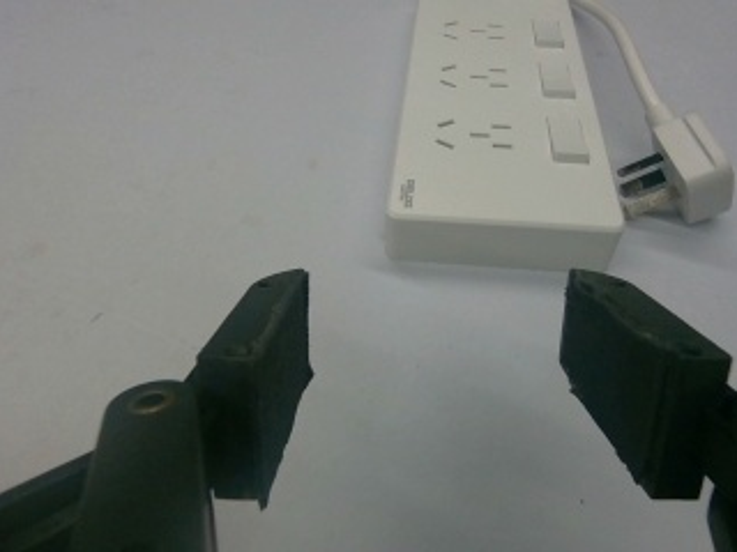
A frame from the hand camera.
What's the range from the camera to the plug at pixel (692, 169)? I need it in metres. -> Roughly 0.180 m.
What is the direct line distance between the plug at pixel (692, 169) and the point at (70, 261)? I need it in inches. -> 9.7 in or so.
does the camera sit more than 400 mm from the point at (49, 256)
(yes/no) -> no
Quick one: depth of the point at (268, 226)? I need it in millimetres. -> It's 215 mm away.
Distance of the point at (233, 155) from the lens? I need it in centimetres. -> 24.5 cm, roughly.
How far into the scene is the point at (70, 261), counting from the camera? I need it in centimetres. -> Its depth is about 20.9 cm.
